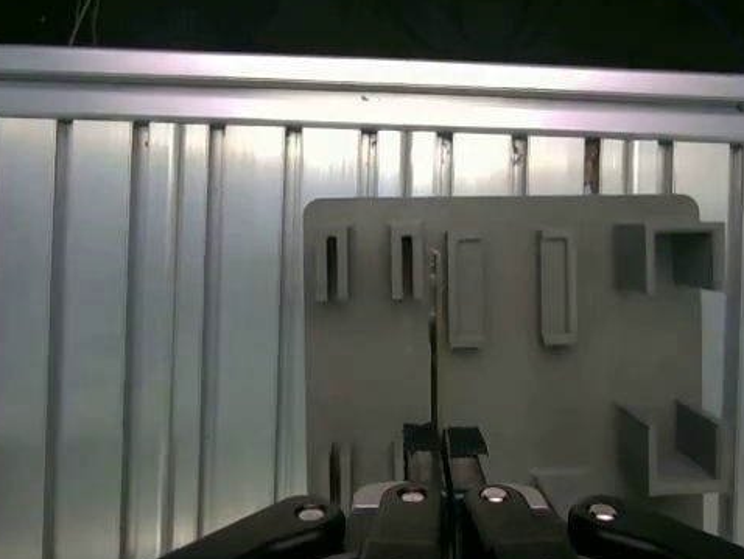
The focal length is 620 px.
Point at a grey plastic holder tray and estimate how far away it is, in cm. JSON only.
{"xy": [570, 354], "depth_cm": 32.0}
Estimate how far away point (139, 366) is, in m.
0.321
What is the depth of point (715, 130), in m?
0.332
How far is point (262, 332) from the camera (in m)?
0.323
